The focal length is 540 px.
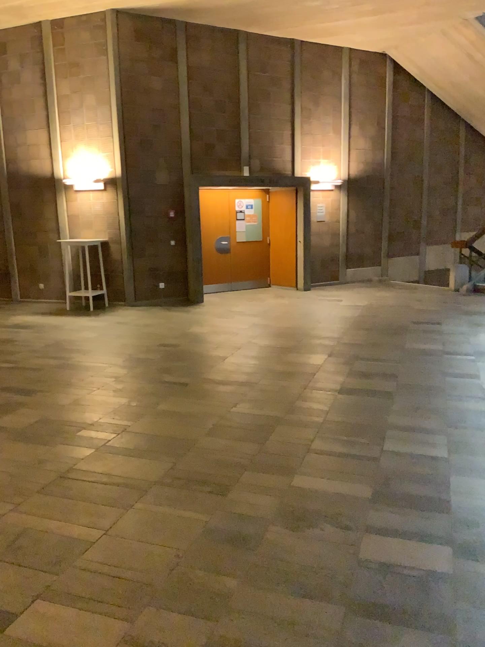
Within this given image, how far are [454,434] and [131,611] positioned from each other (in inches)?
98.0

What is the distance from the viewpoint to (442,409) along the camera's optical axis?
13.7ft

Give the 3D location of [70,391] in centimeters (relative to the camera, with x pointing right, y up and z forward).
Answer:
(-150, -66, 474)

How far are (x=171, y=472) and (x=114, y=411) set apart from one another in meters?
1.18

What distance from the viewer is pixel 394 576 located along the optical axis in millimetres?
2275

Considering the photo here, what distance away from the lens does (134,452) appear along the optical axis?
11.6 feet

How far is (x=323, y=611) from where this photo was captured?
2088 millimetres

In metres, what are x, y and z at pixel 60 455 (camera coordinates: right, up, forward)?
(-1.18, -0.90, 3.51)

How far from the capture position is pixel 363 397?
14.8 ft

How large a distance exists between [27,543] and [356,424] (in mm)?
2318

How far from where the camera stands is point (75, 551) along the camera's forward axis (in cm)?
249

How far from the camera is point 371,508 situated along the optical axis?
2.82m

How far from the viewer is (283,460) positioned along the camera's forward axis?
339 centimetres

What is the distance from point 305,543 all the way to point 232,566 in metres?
0.38

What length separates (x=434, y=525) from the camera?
2641 millimetres

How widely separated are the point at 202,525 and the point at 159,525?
0.21 metres

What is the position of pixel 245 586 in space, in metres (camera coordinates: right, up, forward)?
(0.01, -1.12, 2.24)
